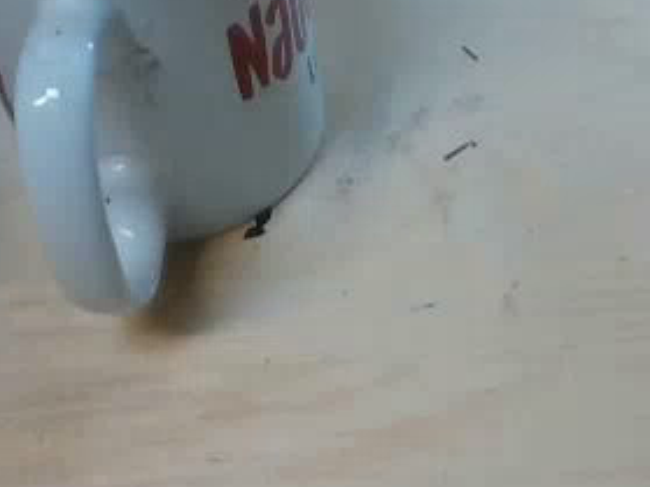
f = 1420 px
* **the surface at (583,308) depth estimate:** 34.3 centimeters.
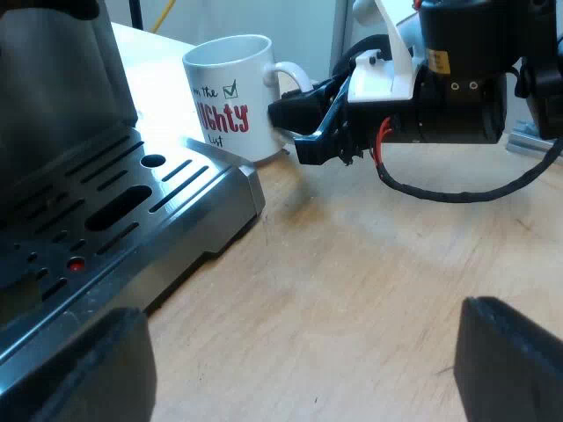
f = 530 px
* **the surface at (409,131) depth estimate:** 38.9 centimeters.
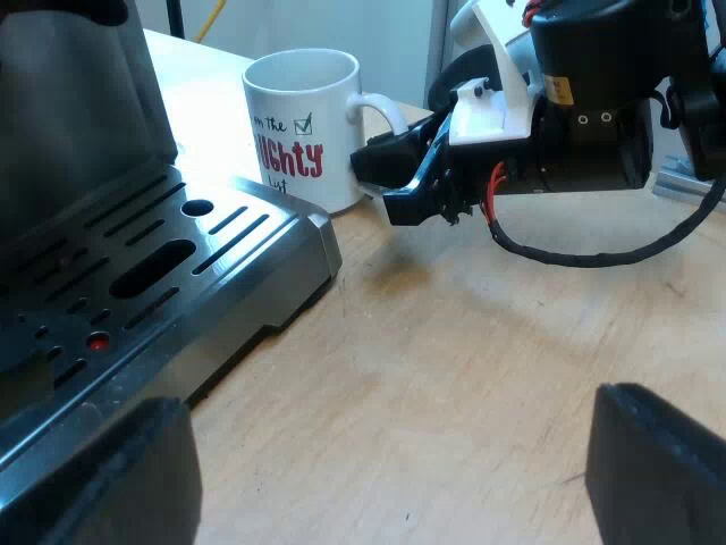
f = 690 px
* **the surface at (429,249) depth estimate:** 48.6 centimeters.
